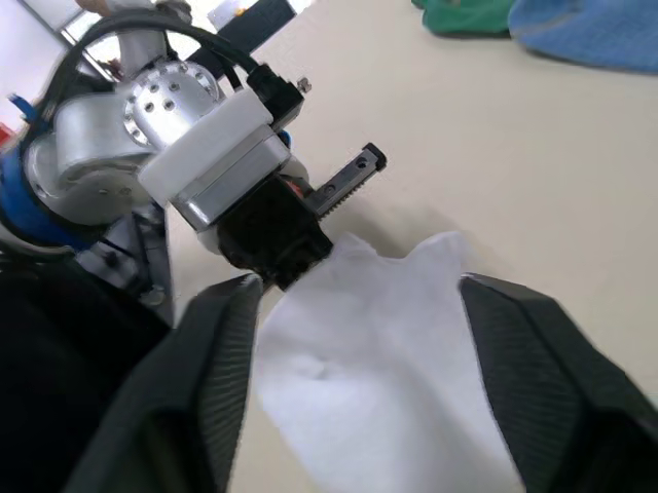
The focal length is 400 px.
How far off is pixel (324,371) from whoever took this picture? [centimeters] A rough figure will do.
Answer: That's 20 cm.
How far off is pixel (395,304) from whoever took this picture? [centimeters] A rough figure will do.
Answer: That's 20 cm.
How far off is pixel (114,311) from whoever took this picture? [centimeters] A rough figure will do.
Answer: That's 83 cm.
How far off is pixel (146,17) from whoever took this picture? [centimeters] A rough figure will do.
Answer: That's 19 cm.
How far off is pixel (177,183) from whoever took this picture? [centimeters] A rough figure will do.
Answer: That's 13 cm.
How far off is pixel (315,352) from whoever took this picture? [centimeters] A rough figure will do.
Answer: That's 20 cm.
